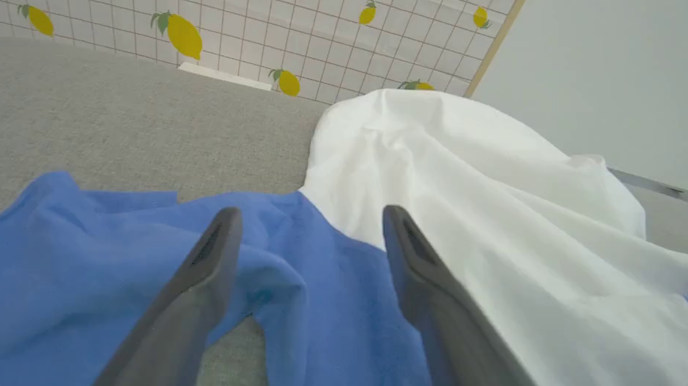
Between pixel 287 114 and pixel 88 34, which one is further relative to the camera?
pixel 88 34

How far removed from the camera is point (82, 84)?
0.942ft

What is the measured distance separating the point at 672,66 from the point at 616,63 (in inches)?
6.24

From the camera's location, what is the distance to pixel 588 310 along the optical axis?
20.7 cm

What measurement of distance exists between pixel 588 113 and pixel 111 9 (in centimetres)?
131.7

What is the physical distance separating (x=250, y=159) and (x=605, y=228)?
0.268 meters

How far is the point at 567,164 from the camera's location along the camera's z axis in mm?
316

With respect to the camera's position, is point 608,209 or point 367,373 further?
point 608,209

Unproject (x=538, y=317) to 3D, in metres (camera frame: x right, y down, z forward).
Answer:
(0.105, 0.068, 0.208)

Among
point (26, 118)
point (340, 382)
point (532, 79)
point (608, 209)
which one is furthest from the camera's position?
point (532, 79)

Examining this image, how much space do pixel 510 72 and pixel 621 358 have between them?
1012 mm

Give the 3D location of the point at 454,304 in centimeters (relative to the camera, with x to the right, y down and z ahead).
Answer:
(2.5, 2.6, 8.7)

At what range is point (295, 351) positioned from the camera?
15.7 cm

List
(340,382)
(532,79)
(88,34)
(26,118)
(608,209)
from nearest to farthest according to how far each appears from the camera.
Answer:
(340,382) < (26,118) < (608,209) < (88,34) < (532,79)

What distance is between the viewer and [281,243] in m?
0.208

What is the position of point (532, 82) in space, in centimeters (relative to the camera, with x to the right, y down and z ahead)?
(52.4, -31.1, 107.9)

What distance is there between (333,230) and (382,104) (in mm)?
168

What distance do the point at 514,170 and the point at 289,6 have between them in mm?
644

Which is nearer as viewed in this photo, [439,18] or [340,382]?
[340,382]

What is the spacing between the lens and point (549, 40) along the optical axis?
1.004 metres

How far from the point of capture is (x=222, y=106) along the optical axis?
32.4 cm

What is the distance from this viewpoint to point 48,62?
30.5 cm

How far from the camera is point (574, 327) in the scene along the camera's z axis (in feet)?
0.664
